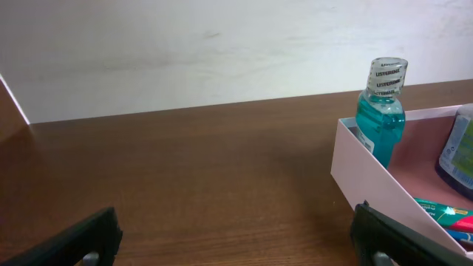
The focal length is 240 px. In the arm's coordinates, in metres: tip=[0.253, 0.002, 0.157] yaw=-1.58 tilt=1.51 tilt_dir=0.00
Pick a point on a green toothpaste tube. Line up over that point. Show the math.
Green toothpaste tube: pixel (454, 218)
Where the gripper would land: below the image
Gap right in the image ≈ 0.224 m
Gap up in the image ≈ 0.114 m
Image right, in the arm's axes = (cos(yaw), sin(yaw)) = (cos(-1.58), sin(-1.58)) = (-0.009, -1.000)
Image up, in the arm's axes = (-sin(yaw), cos(yaw)) = (1.000, -0.009)
Move = gap right × image right + gap up × image up = 0.224 × (-0.009, -1.000) + 0.114 × (1.000, -0.009) = (0.112, -0.225) m
Target = tip + move = (0.253, 0.002) + (0.112, -0.225) = (0.365, -0.223) m
Distance to move = √(0.112² + (-0.225)²) = 0.251 m
Lined up to begin with (within 0.02 m)? 0.251 ≥ 0.02, so no
